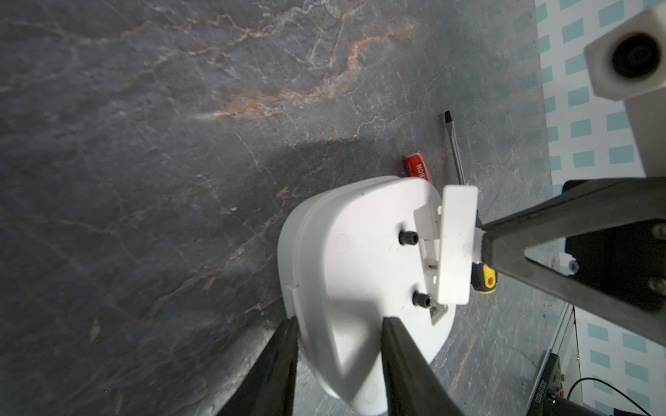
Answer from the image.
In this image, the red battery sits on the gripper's right.
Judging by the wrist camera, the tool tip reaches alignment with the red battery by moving up.
